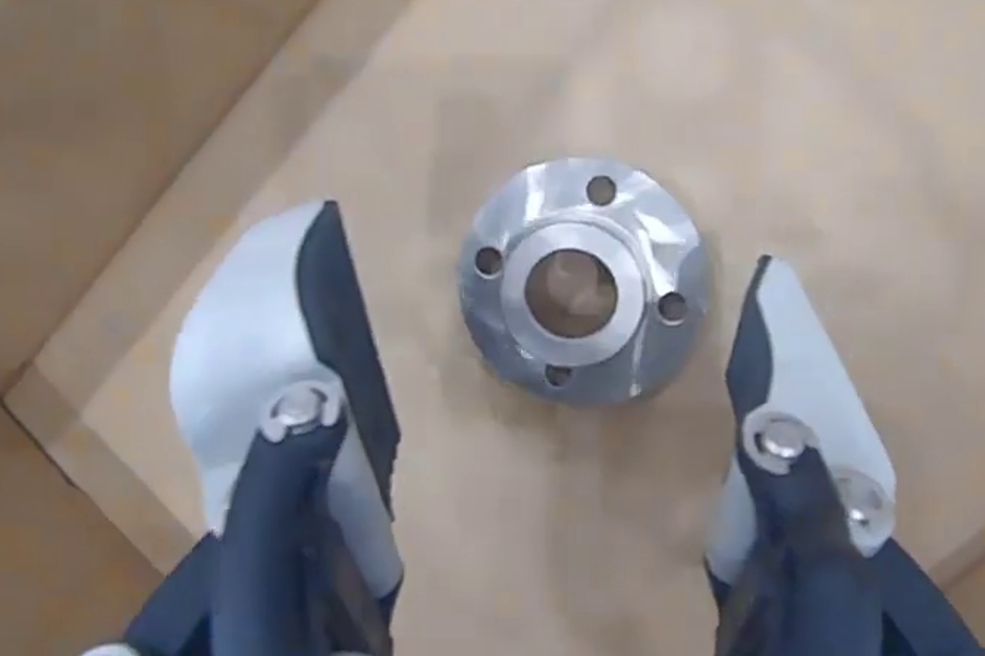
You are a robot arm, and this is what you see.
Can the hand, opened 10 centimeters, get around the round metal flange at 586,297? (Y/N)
Y
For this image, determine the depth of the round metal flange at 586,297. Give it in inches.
6.0 inches
